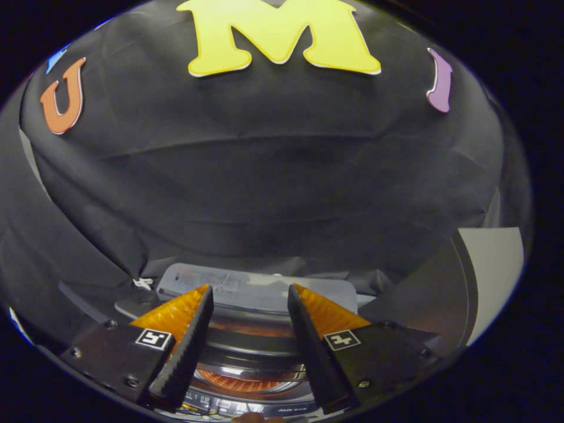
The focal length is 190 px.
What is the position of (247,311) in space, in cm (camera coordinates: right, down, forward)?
(-5.0, 18.2, 25.9)

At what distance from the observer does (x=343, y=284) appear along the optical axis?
279 millimetres

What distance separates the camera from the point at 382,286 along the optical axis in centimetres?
84.5

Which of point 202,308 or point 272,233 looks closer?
point 202,308

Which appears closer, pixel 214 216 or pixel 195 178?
pixel 195 178

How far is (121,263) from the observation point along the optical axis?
688 mm

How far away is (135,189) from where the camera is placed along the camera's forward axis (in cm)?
44.2

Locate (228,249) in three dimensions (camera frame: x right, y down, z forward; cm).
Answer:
(-21.3, 17.5, 72.5)

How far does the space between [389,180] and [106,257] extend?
1.210 metres

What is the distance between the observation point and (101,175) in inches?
14.97

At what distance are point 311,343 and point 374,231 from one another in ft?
2.186

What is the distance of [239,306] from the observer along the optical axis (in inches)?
9.99

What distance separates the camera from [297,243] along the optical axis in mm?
693

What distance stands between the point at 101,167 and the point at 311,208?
2.201 feet

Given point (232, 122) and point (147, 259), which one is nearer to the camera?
point (232, 122)

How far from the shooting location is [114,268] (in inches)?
25.44

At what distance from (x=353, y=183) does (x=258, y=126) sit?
0.289 meters
